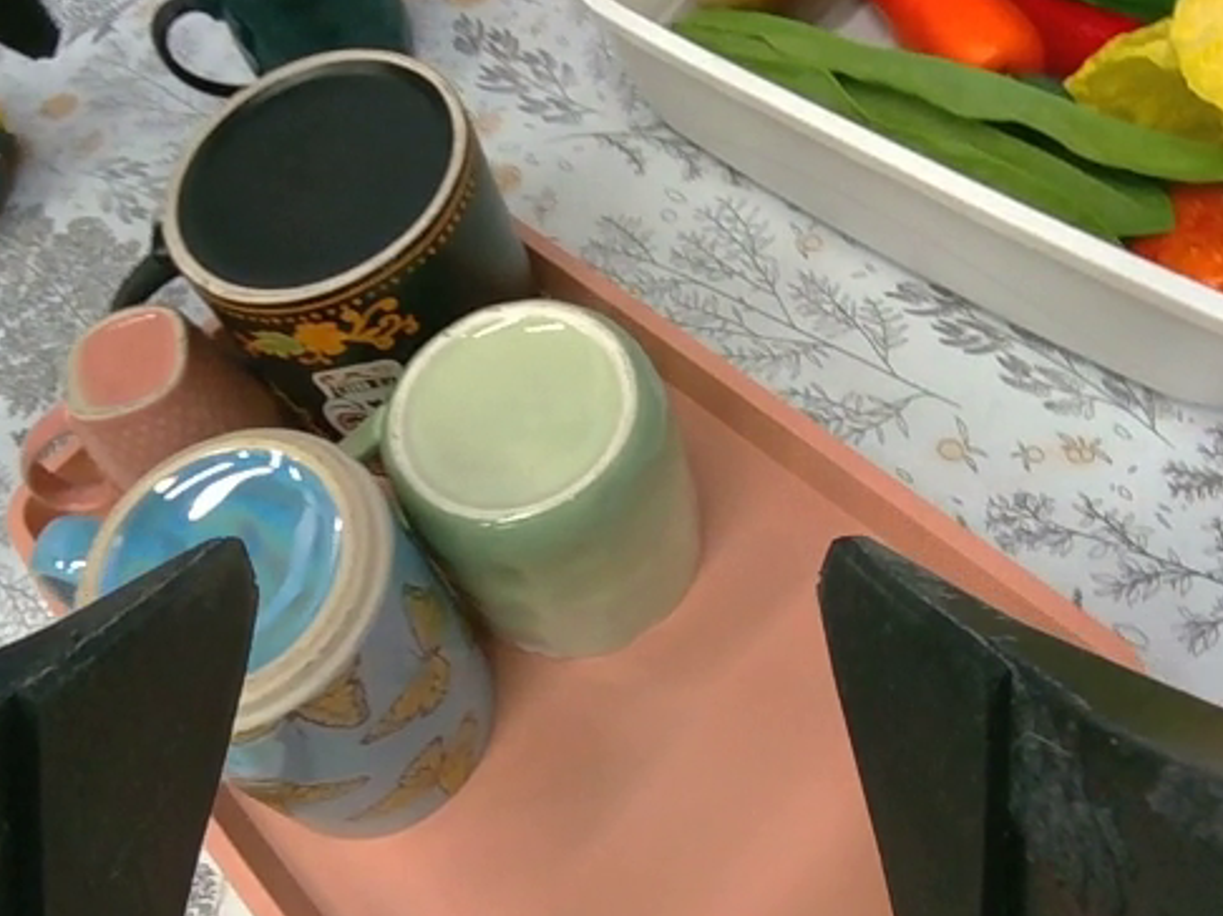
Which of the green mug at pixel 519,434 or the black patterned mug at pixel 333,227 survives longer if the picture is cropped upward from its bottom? the black patterned mug
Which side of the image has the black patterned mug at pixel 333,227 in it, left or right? left
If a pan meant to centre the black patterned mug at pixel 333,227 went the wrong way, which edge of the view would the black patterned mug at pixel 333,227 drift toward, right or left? left
